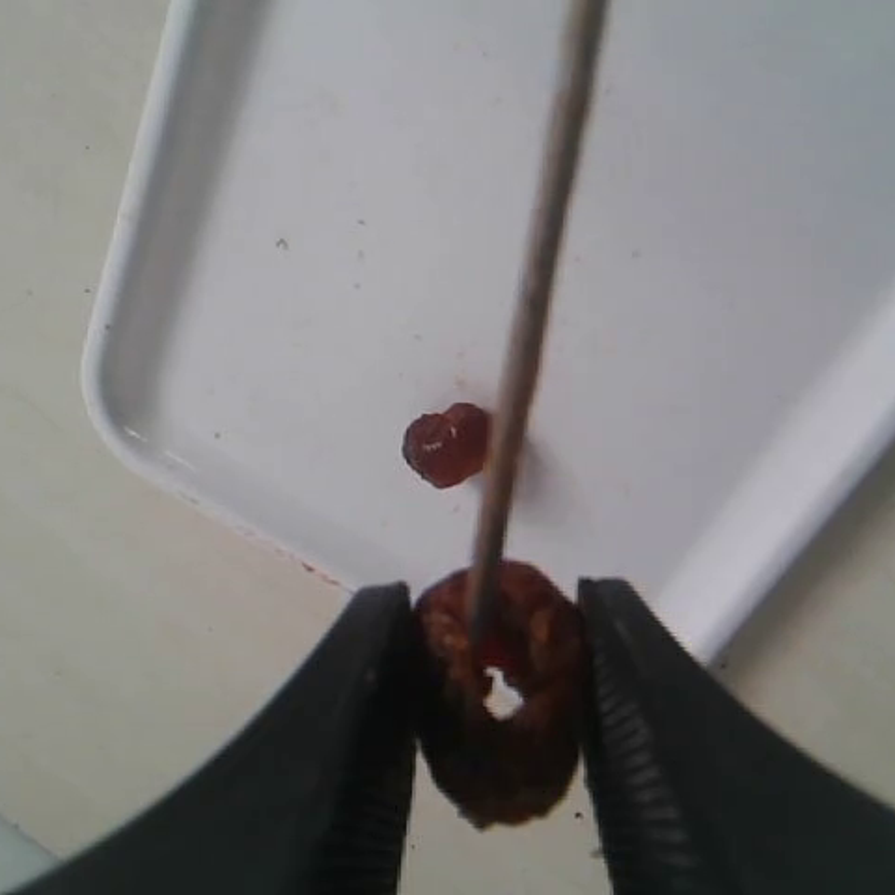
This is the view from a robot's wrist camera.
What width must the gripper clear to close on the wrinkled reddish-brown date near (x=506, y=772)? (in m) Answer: Probably around 0.019 m.
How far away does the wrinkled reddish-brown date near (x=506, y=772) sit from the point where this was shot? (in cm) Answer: Estimated at 10.2 cm.
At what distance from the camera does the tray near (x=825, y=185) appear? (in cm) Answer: That's 19.8 cm.
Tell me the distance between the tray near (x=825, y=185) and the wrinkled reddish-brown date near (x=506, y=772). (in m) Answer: About 0.148 m, straight-line.
